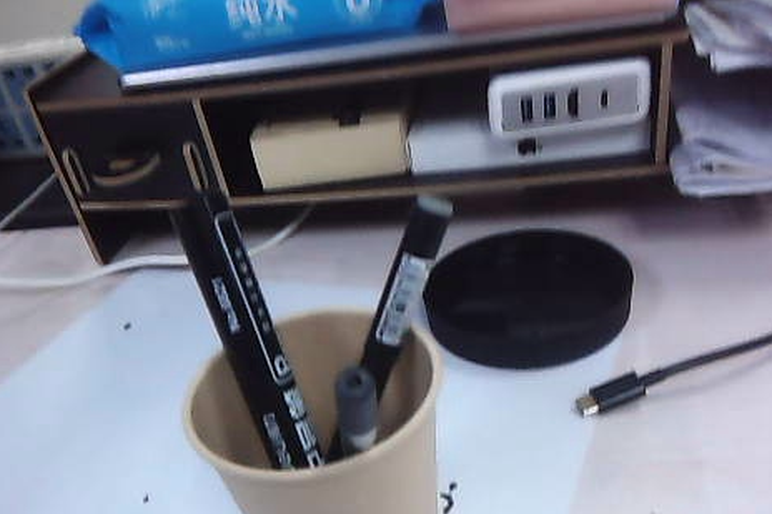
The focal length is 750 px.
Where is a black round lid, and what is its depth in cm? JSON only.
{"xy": [526, 296], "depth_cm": 38.3}
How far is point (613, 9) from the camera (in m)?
0.342
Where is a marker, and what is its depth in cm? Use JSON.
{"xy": [208, 230], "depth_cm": 22.0}
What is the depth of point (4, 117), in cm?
68.9
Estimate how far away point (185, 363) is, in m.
0.401
